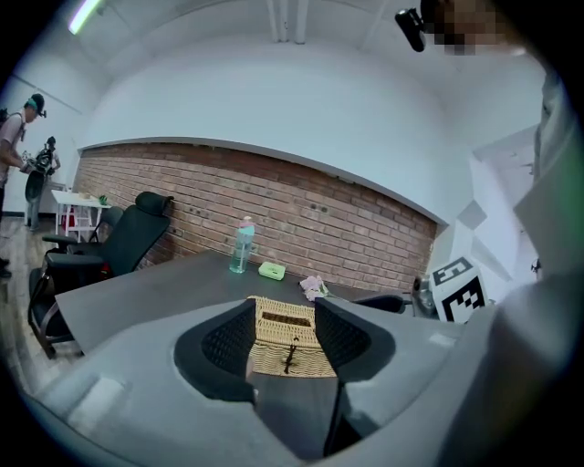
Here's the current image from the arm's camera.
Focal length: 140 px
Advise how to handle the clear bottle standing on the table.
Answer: Grip it gently around its middle and keep it upright so that it doesn't tip over.
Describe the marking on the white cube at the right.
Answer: Black-and-white square marker pattern
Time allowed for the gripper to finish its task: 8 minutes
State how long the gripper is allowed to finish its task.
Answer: The gripper is allowed 8 minutes to finish its task.
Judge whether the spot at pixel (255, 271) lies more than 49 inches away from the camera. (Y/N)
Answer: N
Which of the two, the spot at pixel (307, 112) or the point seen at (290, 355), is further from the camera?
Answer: the spot at pixel (307, 112)
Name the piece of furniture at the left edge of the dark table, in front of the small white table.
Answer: A black office chair
